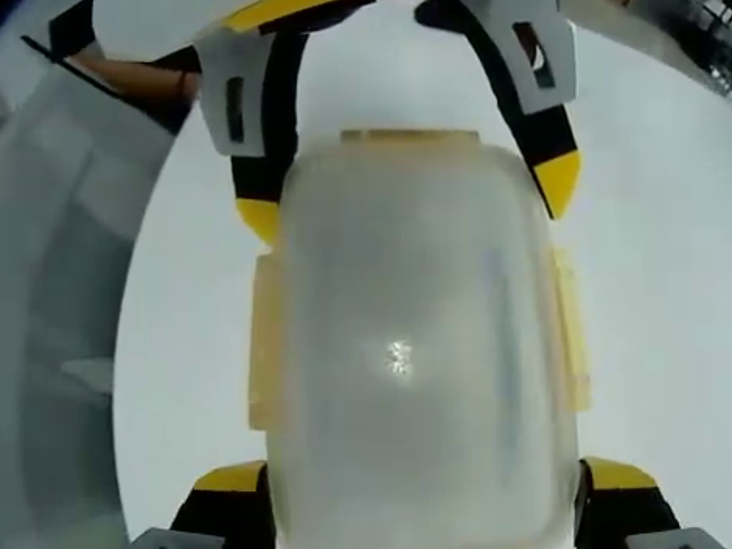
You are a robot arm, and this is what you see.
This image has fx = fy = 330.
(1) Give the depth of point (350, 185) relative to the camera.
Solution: Roughly 0.129 metres from the viewpoint.
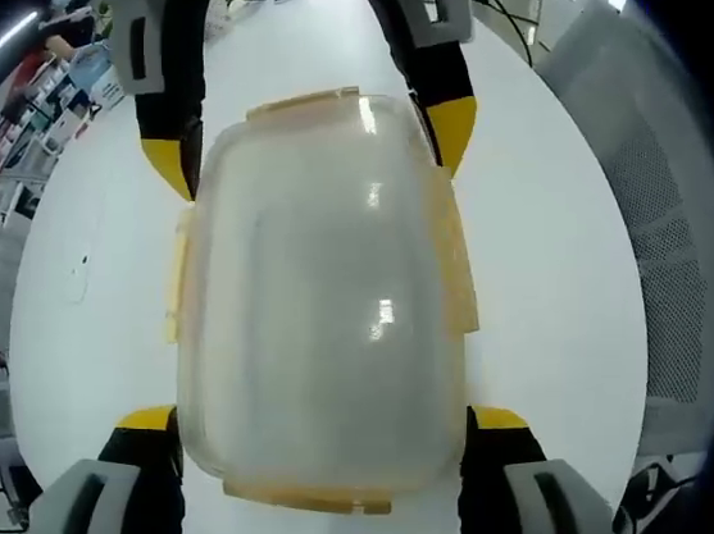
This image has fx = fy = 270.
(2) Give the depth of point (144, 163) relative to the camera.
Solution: Roughly 0.243 metres from the viewpoint.
